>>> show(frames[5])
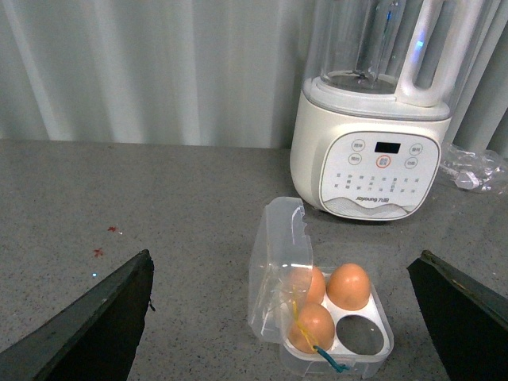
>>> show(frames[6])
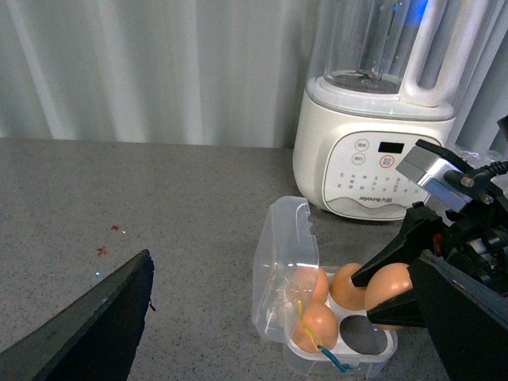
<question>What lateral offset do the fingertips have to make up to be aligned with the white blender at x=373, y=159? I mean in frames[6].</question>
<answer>14.8 centimetres right, more or less.</answer>
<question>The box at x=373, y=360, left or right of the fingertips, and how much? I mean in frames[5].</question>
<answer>Best guess: 9.3 centimetres right.</answer>
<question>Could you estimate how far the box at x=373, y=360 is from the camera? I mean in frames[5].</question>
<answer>I'd say 26.7 centimetres.</answer>
